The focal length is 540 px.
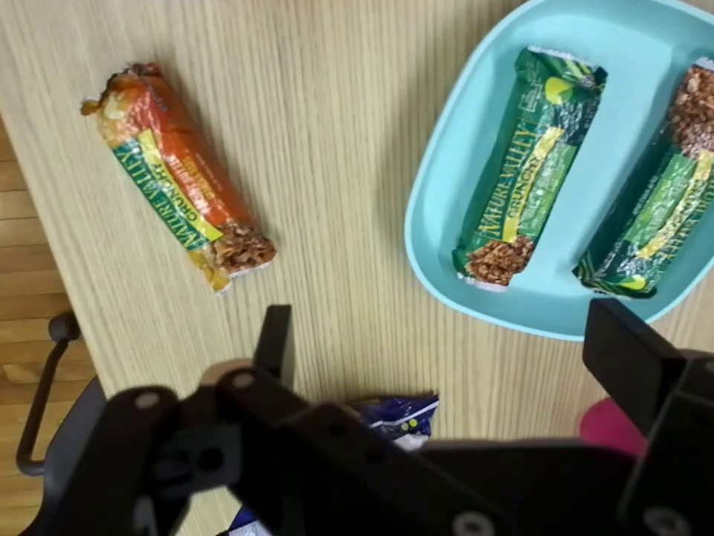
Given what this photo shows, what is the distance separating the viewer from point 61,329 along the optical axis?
1.113m

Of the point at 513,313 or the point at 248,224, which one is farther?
the point at 513,313

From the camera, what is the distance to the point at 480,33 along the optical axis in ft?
0.917

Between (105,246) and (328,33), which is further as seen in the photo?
(105,246)

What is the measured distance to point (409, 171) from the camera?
0.311 m

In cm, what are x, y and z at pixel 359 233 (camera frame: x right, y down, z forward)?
(0.1, -2.1, 32.7)

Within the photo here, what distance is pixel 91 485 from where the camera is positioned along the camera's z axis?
0.270ft

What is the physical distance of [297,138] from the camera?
297mm

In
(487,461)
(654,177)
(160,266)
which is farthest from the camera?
(160,266)

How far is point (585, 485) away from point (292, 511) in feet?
0.161

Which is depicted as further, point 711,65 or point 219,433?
point 711,65

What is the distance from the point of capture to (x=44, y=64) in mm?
268

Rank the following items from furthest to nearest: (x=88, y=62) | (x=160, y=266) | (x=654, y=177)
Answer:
(x=160, y=266)
(x=654, y=177)
(x=88, y=62)

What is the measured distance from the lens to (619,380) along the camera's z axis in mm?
141

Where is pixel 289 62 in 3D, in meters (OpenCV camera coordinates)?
(-0.035, -0.106, 0.278)

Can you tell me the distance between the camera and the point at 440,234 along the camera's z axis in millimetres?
328

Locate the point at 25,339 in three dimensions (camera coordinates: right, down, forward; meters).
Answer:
(-0.733, 0.157, 1.178)

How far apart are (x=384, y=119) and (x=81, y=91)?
16.0 cm

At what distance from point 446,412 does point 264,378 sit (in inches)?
12.34

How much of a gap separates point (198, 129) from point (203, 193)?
37mm

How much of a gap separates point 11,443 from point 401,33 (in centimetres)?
146.5

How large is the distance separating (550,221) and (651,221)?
2.08 inches

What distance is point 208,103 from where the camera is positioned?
0.284 m
